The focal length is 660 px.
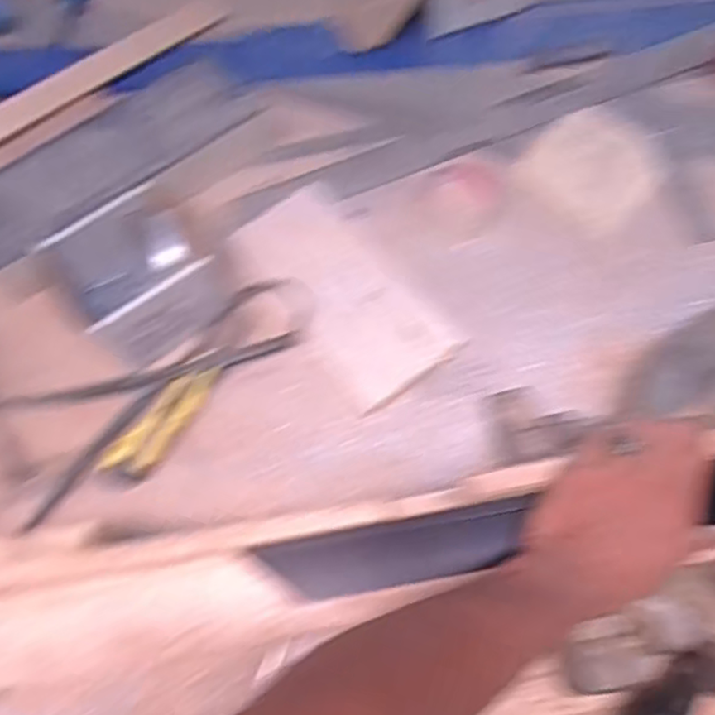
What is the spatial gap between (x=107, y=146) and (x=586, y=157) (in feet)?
1.691

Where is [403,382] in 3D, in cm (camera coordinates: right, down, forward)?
(4.4, 2.4, 63.4)

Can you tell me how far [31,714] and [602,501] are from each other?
0.476 m

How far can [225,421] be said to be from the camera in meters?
0.627

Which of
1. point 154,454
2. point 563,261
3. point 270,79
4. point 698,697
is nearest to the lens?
point 698,697

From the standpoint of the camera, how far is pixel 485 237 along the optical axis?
0.691m

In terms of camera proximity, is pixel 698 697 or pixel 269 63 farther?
pixel 269 63

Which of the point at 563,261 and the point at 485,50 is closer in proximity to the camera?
the point at 563,261

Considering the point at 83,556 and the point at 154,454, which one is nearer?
the point at 83,556

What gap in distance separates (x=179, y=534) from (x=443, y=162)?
48.9 cm

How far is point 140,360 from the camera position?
2.069 feet

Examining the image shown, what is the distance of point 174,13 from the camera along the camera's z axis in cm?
87.5

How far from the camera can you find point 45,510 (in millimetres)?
600

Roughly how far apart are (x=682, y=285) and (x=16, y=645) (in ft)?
2.161

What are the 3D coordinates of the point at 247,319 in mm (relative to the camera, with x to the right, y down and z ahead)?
(-111, -38, 664)

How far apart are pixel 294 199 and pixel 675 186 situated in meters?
0.408

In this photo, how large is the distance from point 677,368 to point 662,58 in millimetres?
433

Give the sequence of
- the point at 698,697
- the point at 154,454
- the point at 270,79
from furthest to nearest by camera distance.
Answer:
the point at 270,79, the point at 154,454, the point at 698,697

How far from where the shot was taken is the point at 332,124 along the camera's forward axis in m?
0.758

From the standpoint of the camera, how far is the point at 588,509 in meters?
0.441

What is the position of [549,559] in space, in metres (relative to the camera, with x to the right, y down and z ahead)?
(0.126, 0.132, 0.433)

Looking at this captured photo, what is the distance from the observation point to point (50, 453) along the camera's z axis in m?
0.624

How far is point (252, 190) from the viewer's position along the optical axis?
2.346 feet
